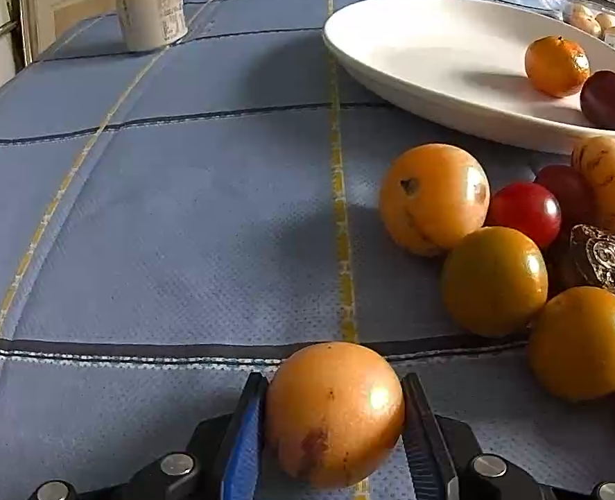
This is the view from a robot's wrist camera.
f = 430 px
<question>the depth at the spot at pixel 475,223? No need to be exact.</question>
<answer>0.15 metres</answer>
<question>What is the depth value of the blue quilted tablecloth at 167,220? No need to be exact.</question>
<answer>0.19 metres</answer>
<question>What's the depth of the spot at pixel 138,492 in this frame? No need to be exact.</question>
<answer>0.07 metres</answer>
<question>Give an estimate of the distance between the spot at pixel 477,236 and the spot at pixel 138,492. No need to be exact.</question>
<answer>0.12 metres</answer>
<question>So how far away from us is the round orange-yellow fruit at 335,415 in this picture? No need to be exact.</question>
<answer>0.10 metres</answer>
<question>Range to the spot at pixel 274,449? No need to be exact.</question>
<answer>0.10 metres</answer>
